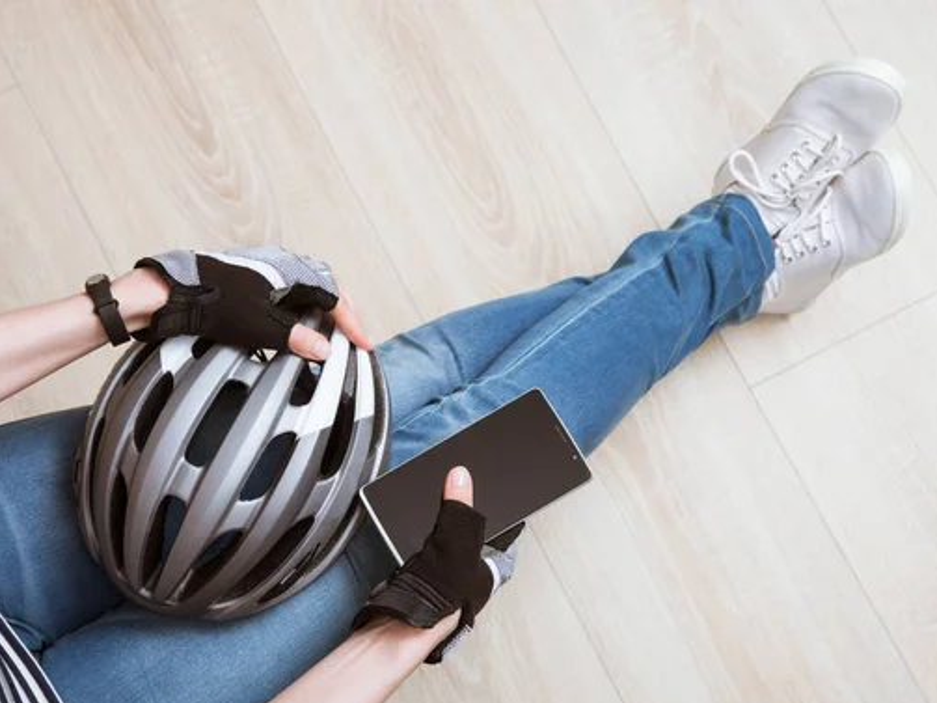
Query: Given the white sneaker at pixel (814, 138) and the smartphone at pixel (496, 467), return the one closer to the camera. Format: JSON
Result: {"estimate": "smartphone"}
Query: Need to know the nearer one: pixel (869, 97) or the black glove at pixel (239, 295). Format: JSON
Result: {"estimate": "black glove at pixel (239, 295)"}
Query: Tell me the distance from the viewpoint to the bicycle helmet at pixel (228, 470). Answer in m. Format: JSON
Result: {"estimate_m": 1.03}
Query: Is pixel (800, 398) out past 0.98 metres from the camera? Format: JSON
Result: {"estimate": true}
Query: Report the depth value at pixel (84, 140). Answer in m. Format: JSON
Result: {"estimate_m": 1.40}
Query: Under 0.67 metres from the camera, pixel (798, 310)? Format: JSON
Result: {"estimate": false}
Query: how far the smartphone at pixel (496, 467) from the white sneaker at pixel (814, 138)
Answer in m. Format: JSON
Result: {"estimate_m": 0.44}
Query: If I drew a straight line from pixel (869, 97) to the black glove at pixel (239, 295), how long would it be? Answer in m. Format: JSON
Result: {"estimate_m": 0.60}
